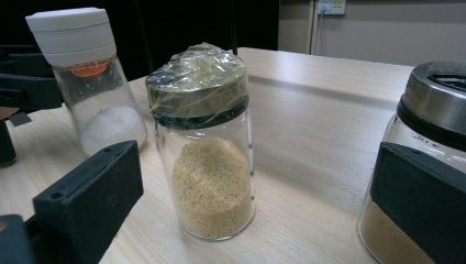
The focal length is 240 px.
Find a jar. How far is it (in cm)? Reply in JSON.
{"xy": [196, 86], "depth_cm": 11.0}
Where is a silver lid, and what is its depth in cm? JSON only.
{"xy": [434, 96], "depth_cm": 9.4}
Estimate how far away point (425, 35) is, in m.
1.278
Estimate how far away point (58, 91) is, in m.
0.184
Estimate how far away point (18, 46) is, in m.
0.244
